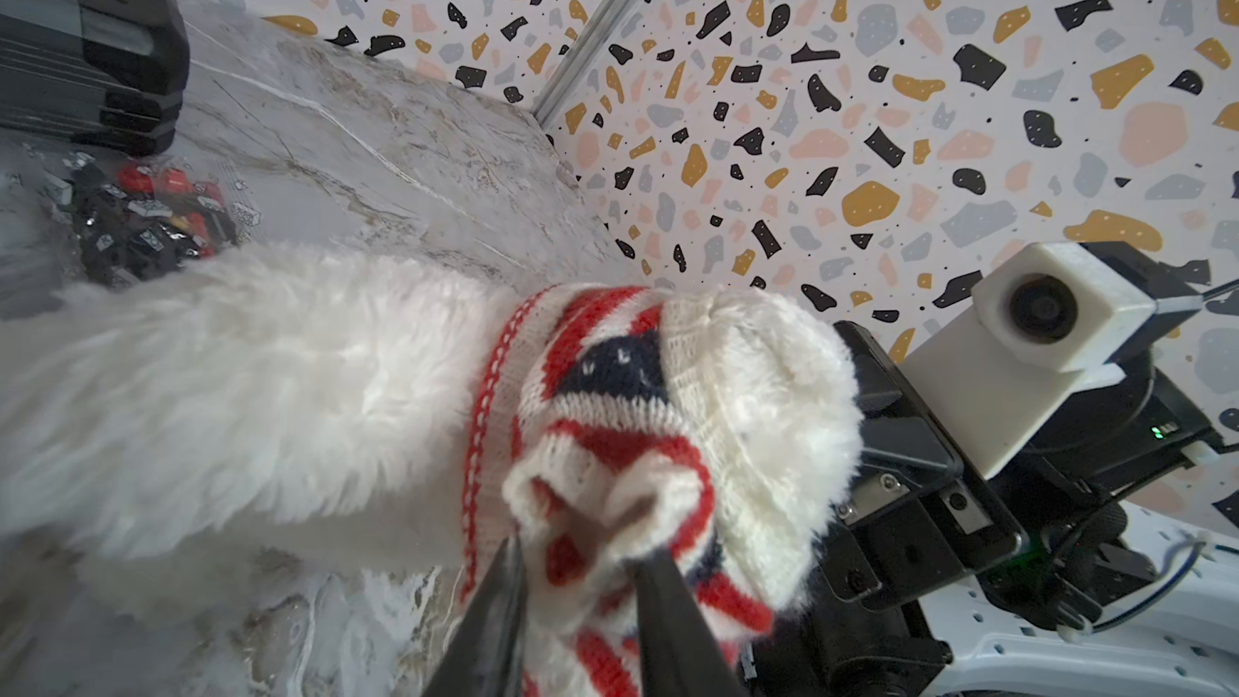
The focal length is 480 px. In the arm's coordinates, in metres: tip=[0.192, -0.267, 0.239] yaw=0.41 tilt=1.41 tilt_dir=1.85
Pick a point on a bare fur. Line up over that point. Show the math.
Bare fur: at (239, 396)
Where the gripper would land: (576, 570)
Offset right in the image ≈ -0.067 m
Offset up in the image ≈ 0.026 m
Image right, in the arm's axes = (cos(yaw), sin(yaw)) = (cos(0.41), sin(0.41)) = (0.917, 0.399)
Image up, in the arm's axes = (-sin(yaw), cos(yaw)) = (-0.399, 0.917)
Move = offset right * image right + offset up * image up = -0.067 * (0.917, 0.399) + 0.026 * (-0.399, 0.917) = (-0.072, -0.003) m
Target = tip + move = (0.192, -0.267) + (-0.072, -0.003) = (0.120, -0.270) m
Distance to move = sqrt((-0.072)^2 + (-0.003)^2) = 0.072 m
Lined up to begin with (within 0.02 m)? 0.072 >= 0.02, so no
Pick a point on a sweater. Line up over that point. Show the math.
Sweater: at (609, 421)
Where the gripper would land: (576, 570)
Offset right in the image ≈ -0.003 m
Offset up in the image ≈ 0.022 m
Image right, in the arm's axes = (cos(yaw), sin(yaw)) = (cos(0.41), sin(0.41)) = (0.917, 0.399)
Image up, in the arm's axes = (-sin(yaw), cos(yaw)) = (-0.399, 0.917)
Move = offset right * image right + offset up * image up = -0.003 * (0.917, 0.399) + 0.022 * (-0.399, 0.917) = (-0.012, 0.019) m
Target = tip + move = (0.192, -0.267) + (-0.012, 0.019) = (0.180, -0.248) m
Distance to move = sqrt((-0.012)^2 + 0.019^2) = 0.022 m
Lined up to begin with (within 0.02 m)? 0.022 >= 0.02, so no
